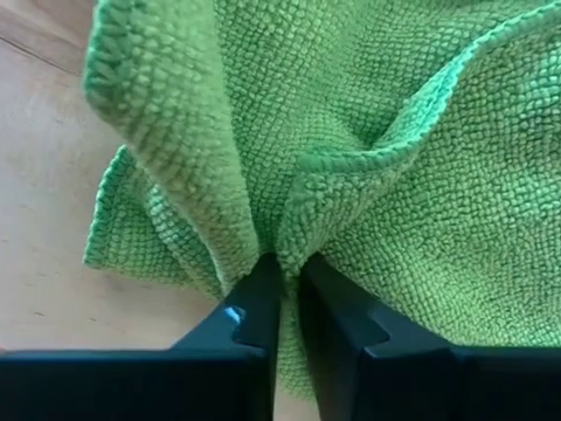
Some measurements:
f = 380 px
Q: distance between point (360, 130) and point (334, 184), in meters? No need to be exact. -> 0.02 meters
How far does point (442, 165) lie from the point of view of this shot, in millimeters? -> 101 millimeters
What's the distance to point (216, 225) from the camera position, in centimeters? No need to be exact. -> 8 centimeters
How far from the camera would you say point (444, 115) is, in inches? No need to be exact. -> 4 inches
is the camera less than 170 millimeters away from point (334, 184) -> yes
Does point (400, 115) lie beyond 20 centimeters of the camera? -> no
